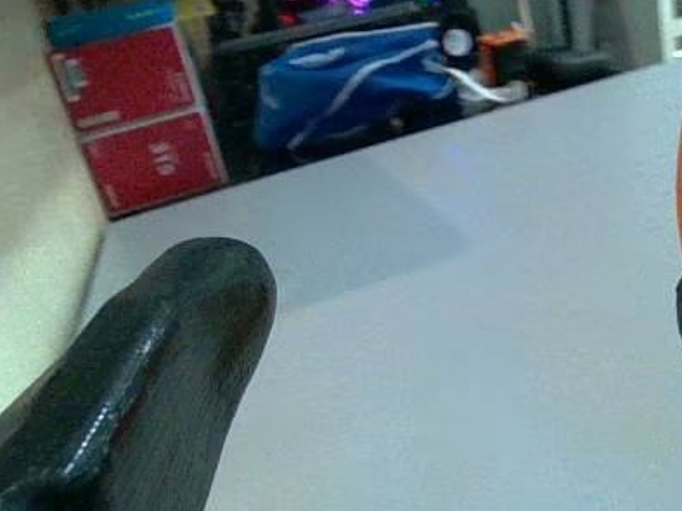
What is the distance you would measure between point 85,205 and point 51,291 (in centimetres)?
26.7

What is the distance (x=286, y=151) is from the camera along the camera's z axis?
1.01 m

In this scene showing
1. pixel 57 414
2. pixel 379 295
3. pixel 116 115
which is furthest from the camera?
pixel 116 115

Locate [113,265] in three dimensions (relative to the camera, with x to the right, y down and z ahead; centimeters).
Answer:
(-22.3, 0.9, 73.1)

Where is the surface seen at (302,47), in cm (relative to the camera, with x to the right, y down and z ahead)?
(-5.6, -30.4, 102.9)

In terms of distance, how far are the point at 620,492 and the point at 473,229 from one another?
0.31 meters

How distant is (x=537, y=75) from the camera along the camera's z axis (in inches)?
40.59

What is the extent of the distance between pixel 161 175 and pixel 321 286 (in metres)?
0.44

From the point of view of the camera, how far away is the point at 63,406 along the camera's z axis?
66 millimetres

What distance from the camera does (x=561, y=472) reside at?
30.1 cm

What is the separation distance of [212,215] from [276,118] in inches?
9.37

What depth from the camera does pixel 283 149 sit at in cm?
100.9

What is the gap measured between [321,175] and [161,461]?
2.556 ft

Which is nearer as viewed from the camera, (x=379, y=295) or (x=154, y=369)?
(x=154, y=369)

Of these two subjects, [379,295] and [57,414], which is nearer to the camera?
[57,414]

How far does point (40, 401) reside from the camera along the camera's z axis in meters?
0.07

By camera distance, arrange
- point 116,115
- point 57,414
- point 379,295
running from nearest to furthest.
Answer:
point 57,414 < point 379,295 < point 116,115

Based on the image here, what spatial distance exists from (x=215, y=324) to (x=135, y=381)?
0.70 inches

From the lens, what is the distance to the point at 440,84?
38.25 inches

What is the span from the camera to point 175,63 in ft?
2.90

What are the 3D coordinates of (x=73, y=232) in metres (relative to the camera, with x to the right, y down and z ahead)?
(-0.263, -0.023, 0.731)

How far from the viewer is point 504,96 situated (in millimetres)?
980

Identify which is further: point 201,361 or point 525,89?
point 525,89
